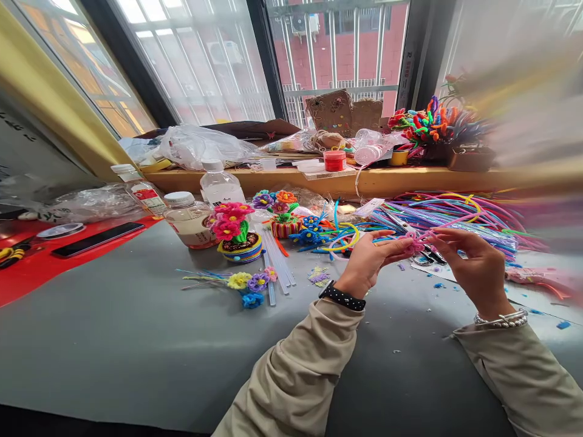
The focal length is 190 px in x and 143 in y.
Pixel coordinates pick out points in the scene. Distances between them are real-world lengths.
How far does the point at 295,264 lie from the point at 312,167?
337 mm

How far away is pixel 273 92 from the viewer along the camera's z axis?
0.982m

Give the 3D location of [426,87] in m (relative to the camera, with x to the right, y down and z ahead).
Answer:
(0.589, -0.781, 0.721)

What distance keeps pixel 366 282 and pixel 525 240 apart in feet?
1.299

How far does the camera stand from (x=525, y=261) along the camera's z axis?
273 mm

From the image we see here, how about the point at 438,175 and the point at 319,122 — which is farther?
the point at 319,122

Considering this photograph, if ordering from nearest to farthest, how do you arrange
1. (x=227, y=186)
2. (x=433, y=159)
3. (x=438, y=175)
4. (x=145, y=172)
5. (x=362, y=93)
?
(x=227, y=186)
(x=438, y=175)
(x=433, y=159)
(x=145, y=172)
(x=362, y=93)

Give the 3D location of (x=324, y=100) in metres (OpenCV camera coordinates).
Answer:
(0.163, -0.780, 0.930)

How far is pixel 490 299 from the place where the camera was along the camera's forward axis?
167 mm

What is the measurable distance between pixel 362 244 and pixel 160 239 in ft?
1.537

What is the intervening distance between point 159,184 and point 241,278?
69.0 cm

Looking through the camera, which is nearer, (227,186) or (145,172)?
(227,186)

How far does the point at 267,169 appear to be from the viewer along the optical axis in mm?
630

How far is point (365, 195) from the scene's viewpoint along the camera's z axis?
576 millimetres

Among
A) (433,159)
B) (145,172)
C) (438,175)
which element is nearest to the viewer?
(438,175)

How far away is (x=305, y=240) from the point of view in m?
0.413

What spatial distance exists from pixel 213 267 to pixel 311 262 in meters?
0.184

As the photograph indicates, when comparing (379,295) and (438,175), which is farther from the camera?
(438,175)

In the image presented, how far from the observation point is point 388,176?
48.6 cm

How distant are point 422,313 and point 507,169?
0.553 metres

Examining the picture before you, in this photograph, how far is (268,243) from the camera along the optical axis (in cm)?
45.5

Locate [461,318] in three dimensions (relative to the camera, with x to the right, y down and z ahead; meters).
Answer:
(0.234, 0.187, 0.222)

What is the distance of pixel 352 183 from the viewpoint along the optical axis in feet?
1.753
